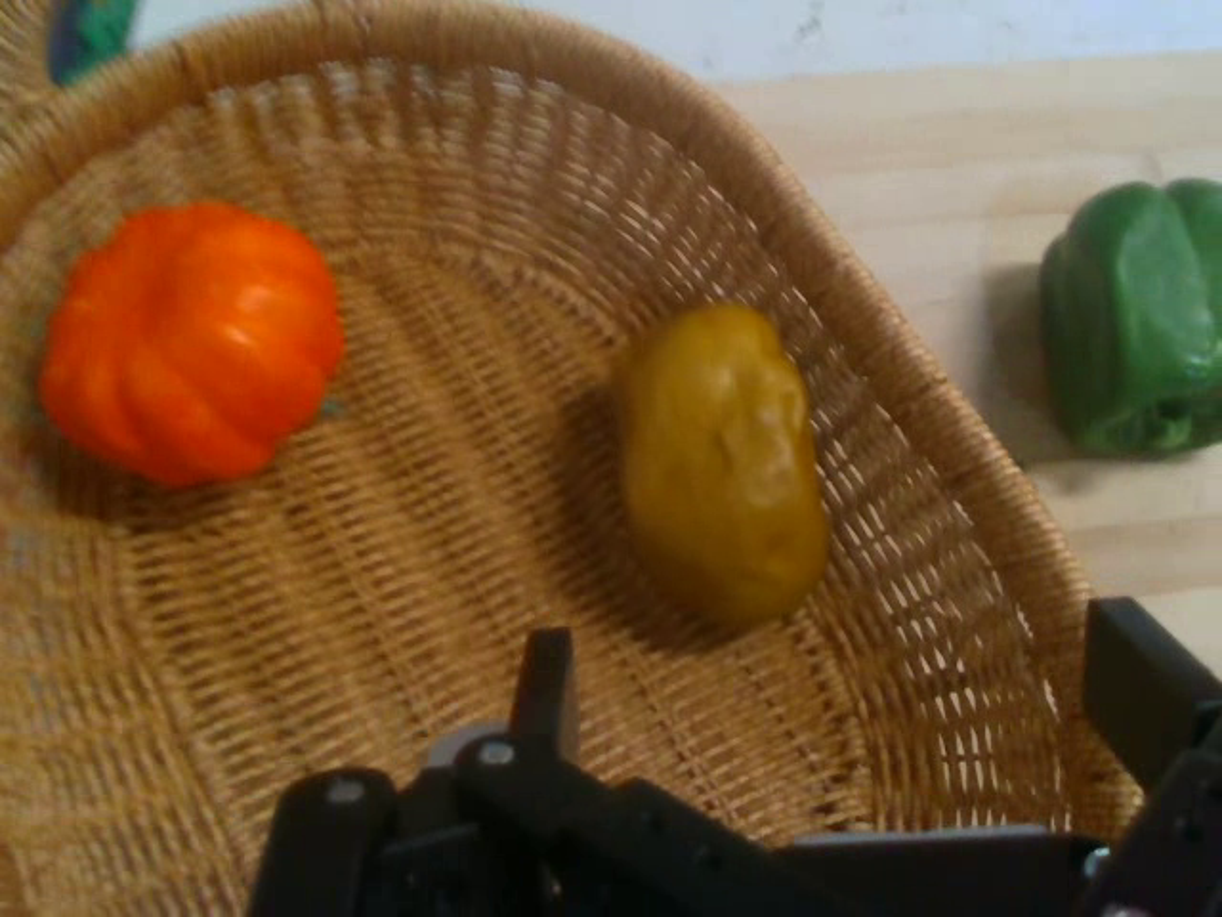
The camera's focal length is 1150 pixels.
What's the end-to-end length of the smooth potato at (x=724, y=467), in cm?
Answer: 9.3 cm.
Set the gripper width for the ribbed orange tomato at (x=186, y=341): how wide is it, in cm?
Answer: 7.7 cm.
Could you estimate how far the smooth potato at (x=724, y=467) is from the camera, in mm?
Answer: 313 mm.
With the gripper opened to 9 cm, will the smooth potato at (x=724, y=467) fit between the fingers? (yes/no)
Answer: Yes.
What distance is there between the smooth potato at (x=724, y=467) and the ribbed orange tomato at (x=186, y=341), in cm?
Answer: 14.7 cm.
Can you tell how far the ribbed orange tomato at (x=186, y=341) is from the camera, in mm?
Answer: 307 mm.
